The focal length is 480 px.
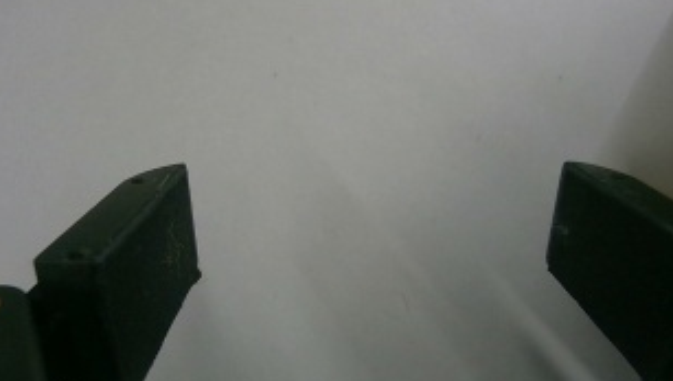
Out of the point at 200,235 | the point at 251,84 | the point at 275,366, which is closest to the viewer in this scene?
the point at 275,366

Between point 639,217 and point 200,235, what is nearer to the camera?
point 639,217

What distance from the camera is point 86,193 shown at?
15.8 cm

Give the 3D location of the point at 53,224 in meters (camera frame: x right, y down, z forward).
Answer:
(-0.092, 0.011, 0.154)

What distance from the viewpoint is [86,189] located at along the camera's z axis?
158mm

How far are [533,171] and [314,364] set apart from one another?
0.081 m

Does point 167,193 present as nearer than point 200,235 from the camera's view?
Yes

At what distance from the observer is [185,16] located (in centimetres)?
18.9

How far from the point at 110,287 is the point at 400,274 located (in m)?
0.078

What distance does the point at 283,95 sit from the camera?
163 millimetres

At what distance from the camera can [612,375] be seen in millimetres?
109

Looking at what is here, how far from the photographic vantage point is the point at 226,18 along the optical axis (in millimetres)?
184

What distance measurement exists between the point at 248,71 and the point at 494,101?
8.4 centimetres

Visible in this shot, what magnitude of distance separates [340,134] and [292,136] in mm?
16

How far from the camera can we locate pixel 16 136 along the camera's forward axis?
0.175 meters

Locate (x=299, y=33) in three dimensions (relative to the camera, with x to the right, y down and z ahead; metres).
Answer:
(-0.014, -0.057, 0.174)

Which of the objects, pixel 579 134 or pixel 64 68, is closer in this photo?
pixel 579 134

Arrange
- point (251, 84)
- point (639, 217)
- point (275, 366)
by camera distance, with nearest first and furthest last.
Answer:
1. point (639, 217)
2. point (275, 366)
3. point (251, 84)

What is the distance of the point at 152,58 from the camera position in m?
0.181

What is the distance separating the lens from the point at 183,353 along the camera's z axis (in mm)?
128

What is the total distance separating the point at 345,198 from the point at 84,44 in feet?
0.425

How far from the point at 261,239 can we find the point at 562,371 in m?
0.085

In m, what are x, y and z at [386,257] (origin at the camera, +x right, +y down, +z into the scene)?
(0.014, 0.018, 0.131)
